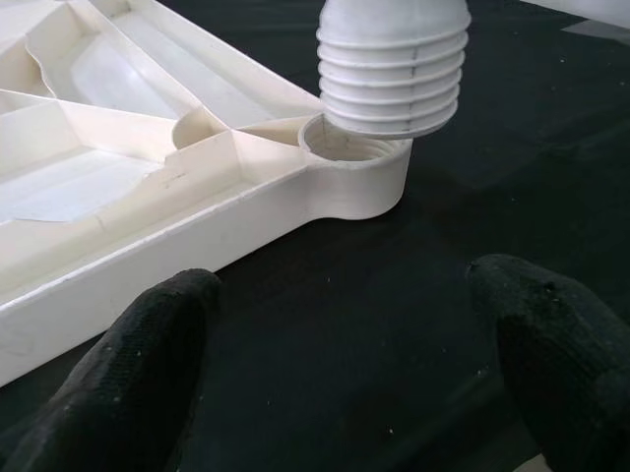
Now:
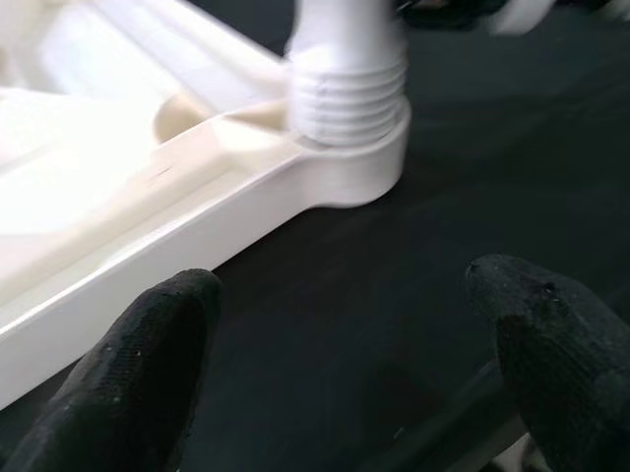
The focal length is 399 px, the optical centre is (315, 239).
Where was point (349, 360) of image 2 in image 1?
[345, 362]
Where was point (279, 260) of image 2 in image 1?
[281, 264]
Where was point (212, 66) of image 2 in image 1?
[231, 90]
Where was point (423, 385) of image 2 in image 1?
[418, 391]
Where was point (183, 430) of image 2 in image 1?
on the gripper
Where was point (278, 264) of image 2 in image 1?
[280, 268]
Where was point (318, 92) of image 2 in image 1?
moved
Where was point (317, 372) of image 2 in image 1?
[312, 371]
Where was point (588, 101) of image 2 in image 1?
[584, 140]
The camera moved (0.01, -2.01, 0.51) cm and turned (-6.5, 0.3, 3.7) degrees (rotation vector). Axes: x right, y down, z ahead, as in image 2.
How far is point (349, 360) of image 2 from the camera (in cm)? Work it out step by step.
In image 1: (345, 362)
Lens distortion: small
With the camera's turn undone = (345, 362) rotated by (6.5, -0.3, -3.7) degrees = (348, 312)
Shift in y = 312 - 360 = -48 px
Pixels from centre = 312 - 239 = 73 px
Depth = (focal length · move down - pixels from centre · move ahead) / shift = (399 · (-2.01) - 73 · 0.51) / (-48) = (-801.99 - 37.23) / (-48) = -839.22 / (-48) = 17.5 cm
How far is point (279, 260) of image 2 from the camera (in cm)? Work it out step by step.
In image 1: (281, 264)
Lens distortion: small
With the camera's turn undone = (281, 264) rotated by (6.5, -0.3, -3.7) degrees = (279, 221)
Shift in y = 221 - 260 = -39 px
Pixels from centre = 221 - 239 = -18 px
Depth = (focal length · move down - pixels from centre · move ahead) / shift = (399 · (-2.01) - (-18) · 0.51) / (-39) = (-801.99 - (-9.18)) / (-39) = -792.81 / (-39) = 20.3 cm
